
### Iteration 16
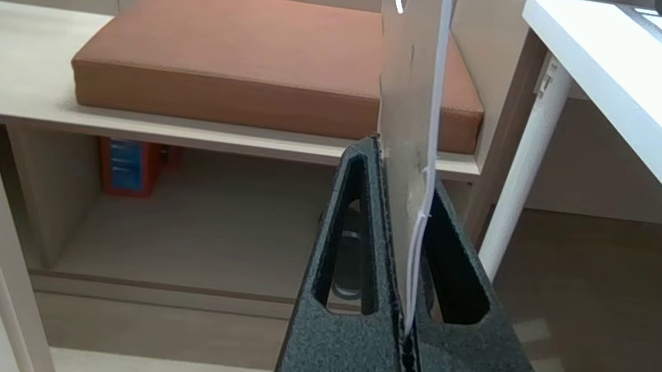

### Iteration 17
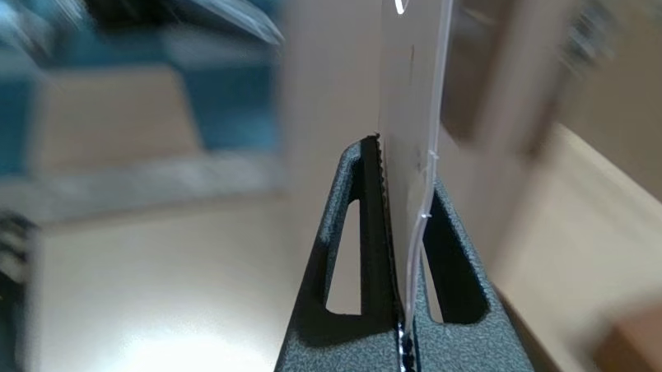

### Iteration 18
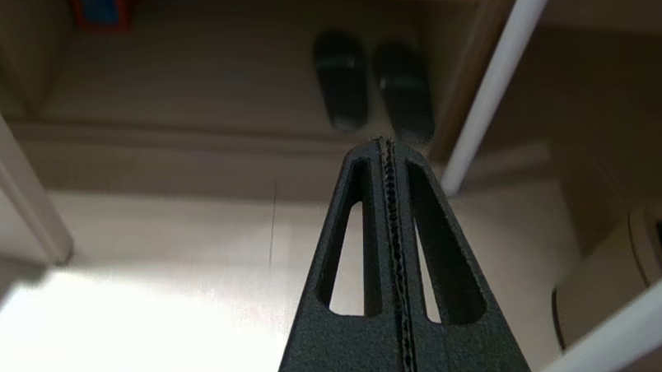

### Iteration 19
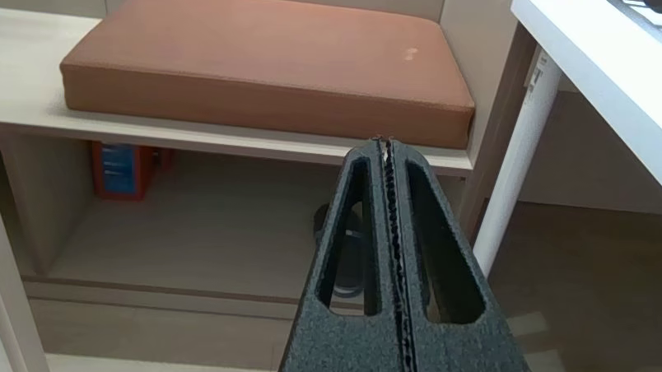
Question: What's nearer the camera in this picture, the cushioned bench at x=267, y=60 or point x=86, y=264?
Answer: the cushioned bench at x=267, y=60

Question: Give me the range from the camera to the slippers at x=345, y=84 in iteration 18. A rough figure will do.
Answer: 1086 mm

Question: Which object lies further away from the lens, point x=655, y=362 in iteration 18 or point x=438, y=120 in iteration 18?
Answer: point x=438, y=120 in iteration 18

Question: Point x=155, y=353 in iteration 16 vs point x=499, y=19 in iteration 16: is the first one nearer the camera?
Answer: no

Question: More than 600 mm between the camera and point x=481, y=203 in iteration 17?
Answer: no

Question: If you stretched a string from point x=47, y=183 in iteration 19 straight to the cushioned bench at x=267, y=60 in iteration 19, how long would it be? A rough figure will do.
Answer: 520 mm

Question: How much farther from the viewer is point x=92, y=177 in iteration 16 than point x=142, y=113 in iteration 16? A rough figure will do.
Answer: 317 mm

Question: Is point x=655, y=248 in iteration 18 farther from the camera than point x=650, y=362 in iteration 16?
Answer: no

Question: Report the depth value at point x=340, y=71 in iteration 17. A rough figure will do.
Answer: 817 mm

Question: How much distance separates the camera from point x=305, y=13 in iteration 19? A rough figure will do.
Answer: 1130 mm

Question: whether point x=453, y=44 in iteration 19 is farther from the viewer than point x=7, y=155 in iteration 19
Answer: yes

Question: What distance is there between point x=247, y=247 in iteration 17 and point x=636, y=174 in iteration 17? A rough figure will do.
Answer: 951 mm

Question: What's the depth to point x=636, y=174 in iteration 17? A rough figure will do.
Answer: 1127 mm

